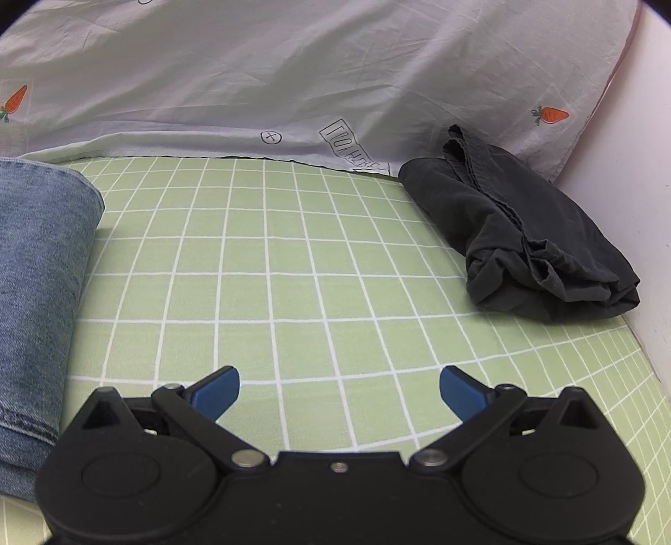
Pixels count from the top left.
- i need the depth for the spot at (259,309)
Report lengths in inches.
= 8.4
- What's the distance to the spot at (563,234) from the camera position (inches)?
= 11.5
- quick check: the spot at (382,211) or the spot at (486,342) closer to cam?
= spot at (486,342)
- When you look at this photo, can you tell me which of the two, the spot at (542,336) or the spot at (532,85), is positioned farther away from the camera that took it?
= spot at (532,85)
